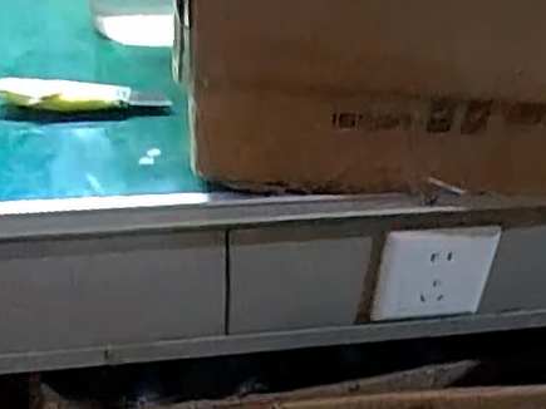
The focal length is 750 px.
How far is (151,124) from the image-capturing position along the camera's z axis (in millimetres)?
507

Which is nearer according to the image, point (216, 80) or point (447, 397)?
point (216, 80)

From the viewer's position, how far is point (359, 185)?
448 millimetres

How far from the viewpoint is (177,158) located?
476 millimetres

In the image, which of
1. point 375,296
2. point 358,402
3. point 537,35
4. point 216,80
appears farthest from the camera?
point 537,35

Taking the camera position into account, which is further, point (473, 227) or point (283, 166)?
point (473, 227)

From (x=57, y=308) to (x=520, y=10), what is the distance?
416mm

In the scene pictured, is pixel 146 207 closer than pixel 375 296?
Yes

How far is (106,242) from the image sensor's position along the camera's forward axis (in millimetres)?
475

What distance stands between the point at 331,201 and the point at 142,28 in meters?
0.279

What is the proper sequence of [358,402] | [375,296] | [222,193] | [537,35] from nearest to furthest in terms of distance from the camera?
[222,193]
[358,402]
[375,296]
[537,35]

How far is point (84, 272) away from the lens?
49.0cm

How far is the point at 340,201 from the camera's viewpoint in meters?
0.455

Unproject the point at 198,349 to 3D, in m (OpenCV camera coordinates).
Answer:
(-0.054, 0.105, 0.550)

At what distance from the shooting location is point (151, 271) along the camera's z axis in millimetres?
500

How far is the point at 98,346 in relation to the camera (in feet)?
1.743

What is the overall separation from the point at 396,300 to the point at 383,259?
0.042m

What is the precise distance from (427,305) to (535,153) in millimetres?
157

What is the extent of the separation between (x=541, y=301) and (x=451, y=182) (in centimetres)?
18.7

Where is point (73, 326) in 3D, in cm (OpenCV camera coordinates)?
(-13.6, 8.3, 51.6)

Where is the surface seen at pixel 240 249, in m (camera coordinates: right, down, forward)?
(-0.022, 0.029, 0.499)

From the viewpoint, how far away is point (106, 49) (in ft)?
1.946

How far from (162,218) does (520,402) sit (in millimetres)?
268
